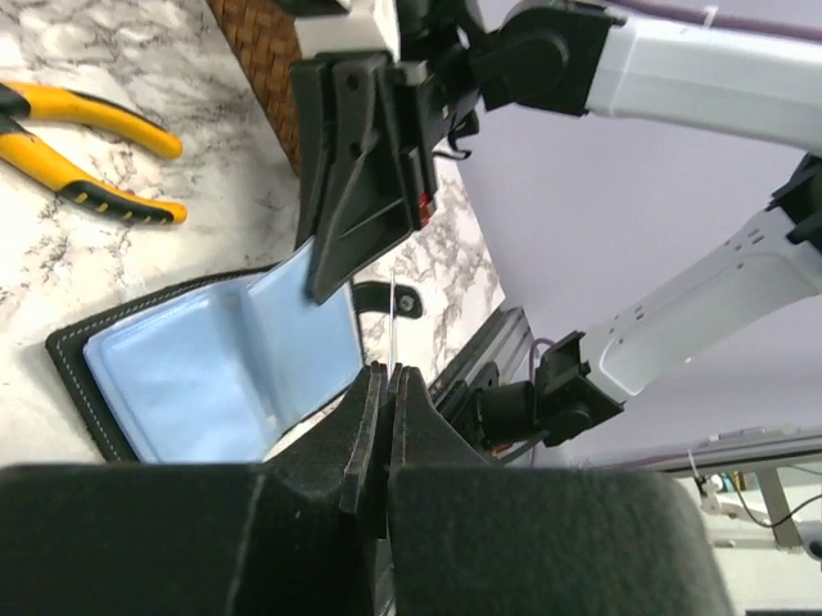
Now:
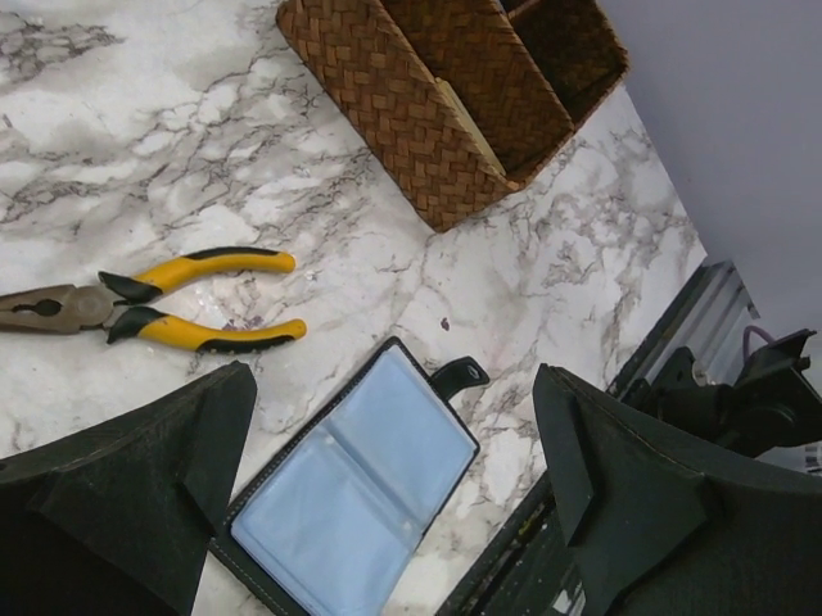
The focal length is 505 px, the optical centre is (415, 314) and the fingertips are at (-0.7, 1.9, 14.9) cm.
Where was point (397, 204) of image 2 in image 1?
[275, 152]
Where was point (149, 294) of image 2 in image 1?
[16, 108]
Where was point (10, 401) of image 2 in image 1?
out of view
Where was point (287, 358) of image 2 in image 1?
[157, 243]
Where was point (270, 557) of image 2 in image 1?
[119, 397]
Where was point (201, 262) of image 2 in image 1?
[84, 103]
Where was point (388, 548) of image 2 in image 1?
[249, 437]
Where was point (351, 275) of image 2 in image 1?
[229, 193]
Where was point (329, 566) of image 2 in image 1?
[182, 433]
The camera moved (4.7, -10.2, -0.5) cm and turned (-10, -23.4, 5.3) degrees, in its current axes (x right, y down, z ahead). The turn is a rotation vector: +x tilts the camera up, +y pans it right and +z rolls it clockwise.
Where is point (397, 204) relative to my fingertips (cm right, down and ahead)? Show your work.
In image 1: (275, 152)
Lens distortion: small
Corrected for the turn = (275, 152) rotated by (10, 23.4, -5.3) degrees = (464, 60)
Shift in y = 60 - 204 = -144 px
Pixels from centre = 60 - 314 = -254 px
Depth = (focal length * move down - pixels from centre * move ahead) / shift = (505 * (-10.2) - (-254) * (-0.5)) / (-144) = (-5151 - 127) / (-144) = -5278 / (-144) = 36.7 cm
Right of the camera = (x - centre x) * depth / focal length = (397 - 415) * 36.7 / 505 = -1.3 cm
Down from the camera = (y - centre y) * depth / focal length = (204 - 314) * 36.7 / 505 = -8.0 cm
From the fingertips = (right, down, depth) - fingertips = (-1.3, -8.0, 36.7) - (-0.7, 1.9, 14.9) = (-0.6, -9.9, 21.8) cm
Between the fingers? no
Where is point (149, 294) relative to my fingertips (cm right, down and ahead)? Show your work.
In image 1: (16, 108)
Lens distortion: small
Corrected for the turn = (16, 108) rotated by (10, 23.4, -5.3) degrees = (247, 77)
Shift in y = 77 - 294 = -217 px
Pixels from centre = 77 - 314 = -237 px
Depth = (focal length * move down - pixels from centre * move ahead) / shift = (505 * (-10.2) - (-237) * (-0.5)) / (-217) = (-5151 - 118.5) / (-217) = -5269.5 / (-217) = 24.3 cm
Right of the camera = (x - centre x) * depth / focal length = (149 - 415) * 24.3 / 505 = -12.8 cm
Down from the camera = (y - centre y) * depth / focal length = (294 - 314) * 24.3 / 505 = -1.0 cm
From the fingertips = (right, down, depth) - fingertips = (-12.8, -1.0, 24.3) - (-0.7, 1.9, 14.9) = (-12.1, -2.9, 9.4) cm
Between the fingers? no
